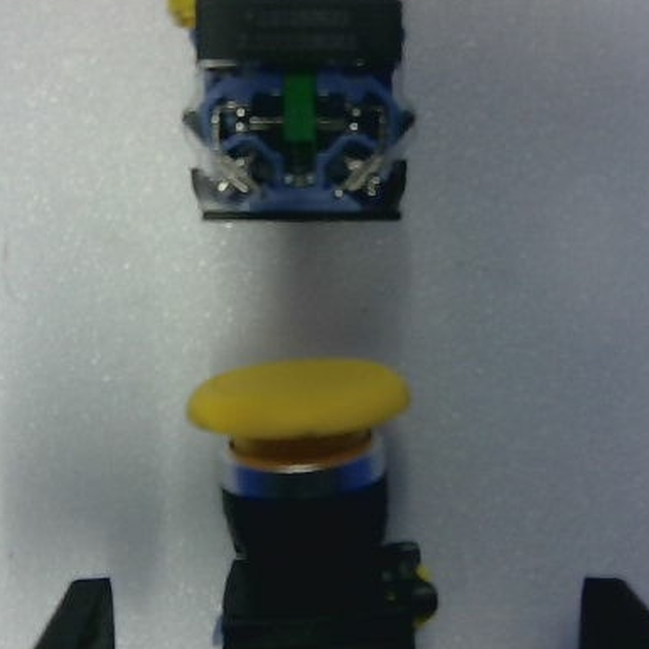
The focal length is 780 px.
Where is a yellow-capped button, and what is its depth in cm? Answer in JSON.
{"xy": [287, 400], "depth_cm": 13.7}
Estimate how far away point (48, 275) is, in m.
0.16
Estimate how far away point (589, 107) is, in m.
0.15
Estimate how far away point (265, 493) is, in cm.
13.0
